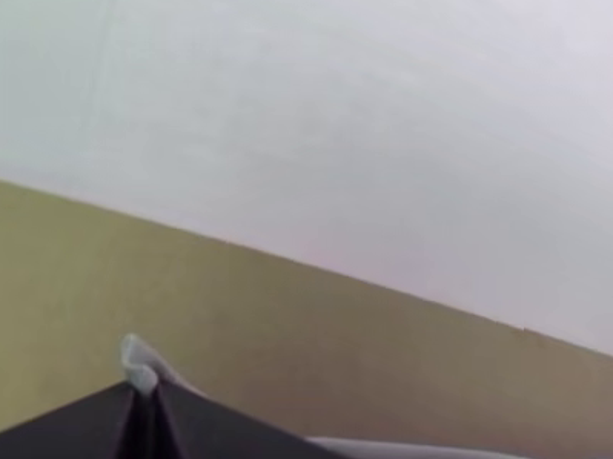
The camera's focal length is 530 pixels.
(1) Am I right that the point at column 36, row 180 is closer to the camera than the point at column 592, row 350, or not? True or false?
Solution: True
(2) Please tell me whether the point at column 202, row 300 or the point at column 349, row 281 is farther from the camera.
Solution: The point at column 349, row 281
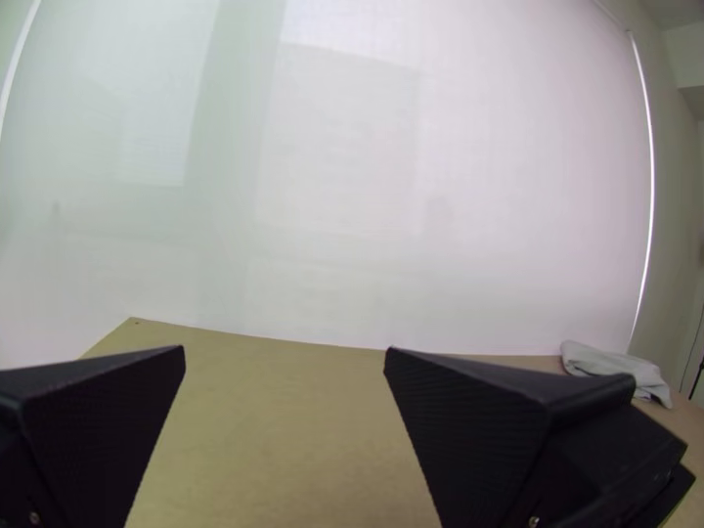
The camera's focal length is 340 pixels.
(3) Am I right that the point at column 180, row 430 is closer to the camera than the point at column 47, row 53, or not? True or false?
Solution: True
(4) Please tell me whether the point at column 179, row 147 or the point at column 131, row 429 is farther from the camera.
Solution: The point at column 179, row 147
